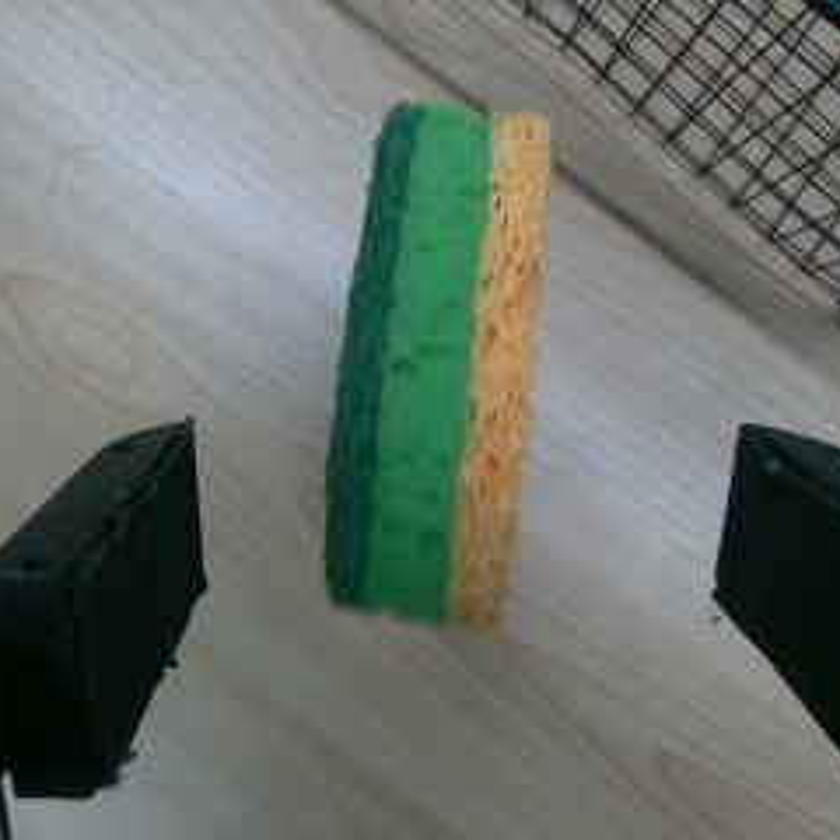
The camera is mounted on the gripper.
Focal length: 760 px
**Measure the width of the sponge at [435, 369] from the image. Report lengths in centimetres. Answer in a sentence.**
Side to side, the width of the sponge at [435, 369] is about 2.6 centimetres.

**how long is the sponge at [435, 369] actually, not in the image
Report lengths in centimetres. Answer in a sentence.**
A ruler laid along the sponge at [435, 369] would read about 7.6 centimetres.

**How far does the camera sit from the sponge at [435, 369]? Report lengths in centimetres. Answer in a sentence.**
Along the camera's viewing axis, the sponge at [435, 369] is 10.3 centimetres out.

